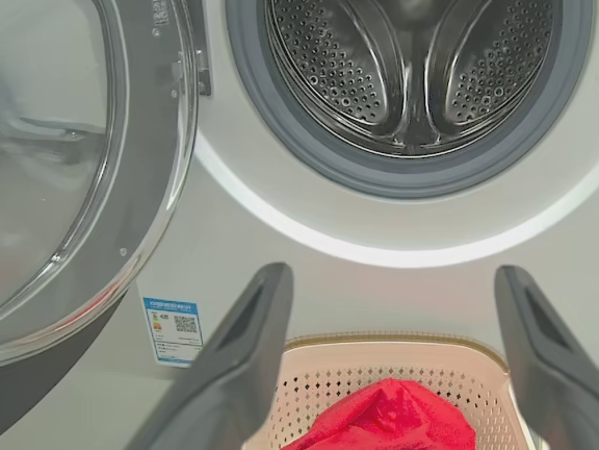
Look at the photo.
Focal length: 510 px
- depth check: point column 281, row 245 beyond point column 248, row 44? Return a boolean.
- True
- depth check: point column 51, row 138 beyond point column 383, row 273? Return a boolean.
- False
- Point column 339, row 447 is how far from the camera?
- It's about 482 mm away.
